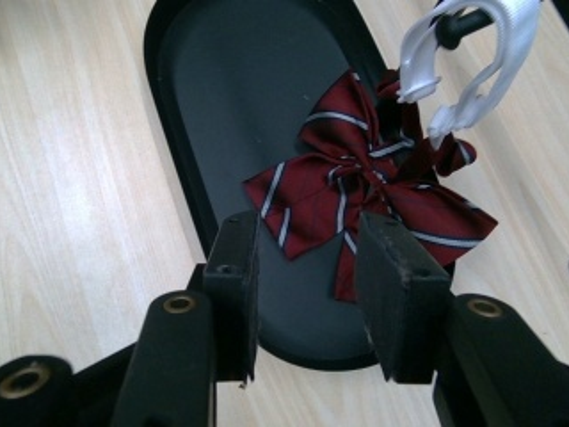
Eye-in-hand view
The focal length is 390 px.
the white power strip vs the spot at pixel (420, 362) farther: not in this picture
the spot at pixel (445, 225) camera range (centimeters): 21.7
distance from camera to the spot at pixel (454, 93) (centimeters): 29.7
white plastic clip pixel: (464, 66)
